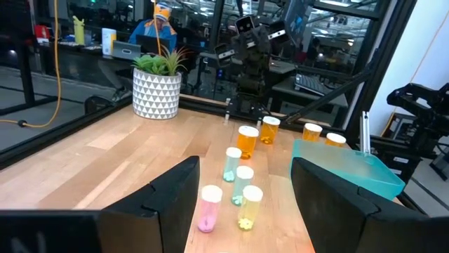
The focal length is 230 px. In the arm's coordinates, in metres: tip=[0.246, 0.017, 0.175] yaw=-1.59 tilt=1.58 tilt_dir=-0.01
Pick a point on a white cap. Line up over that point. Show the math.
White cap: pixel (253, 193)
Where the gripper would land: below the image
Error right in the image ≈ 0.052 m
Error up in the image ≈ 0.167 m
Image right, in the arm's axes = (cos(yaw), sin(yaw)) = (cos(-1.59), sin(-1.59)) = (-0.019, -1.000)
Image up, in the arm's axes = (-sin(yaw), cos(yaw)) = (1.000, -0.019)
Move = error right * image right + error up * image up = 0.052 * (-0.019, -1.000) + 0.167 * (1.000, -0.019) = (0.166, -0.055) m
Goal = tip + move = (0.246, 0.017) + (0.166, -0.055) = (0.412, -0.038) m
Length of the move = sqrt(0.166^2 + (-0.055)^2) = 0.175 m
Lined up already (within 0.02 m)? 0.175 >= 0.02, so no
